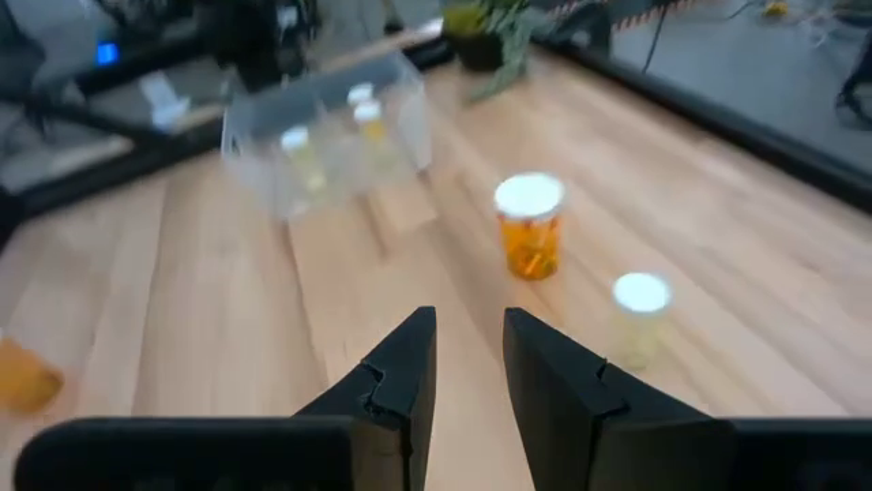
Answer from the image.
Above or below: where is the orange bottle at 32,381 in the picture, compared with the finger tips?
Below.
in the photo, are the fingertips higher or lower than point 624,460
Higher.
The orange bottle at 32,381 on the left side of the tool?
yes
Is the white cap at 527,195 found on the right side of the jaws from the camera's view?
yes
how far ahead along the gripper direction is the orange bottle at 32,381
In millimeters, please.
181mm.
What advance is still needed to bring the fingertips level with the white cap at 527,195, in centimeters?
19.3cm.
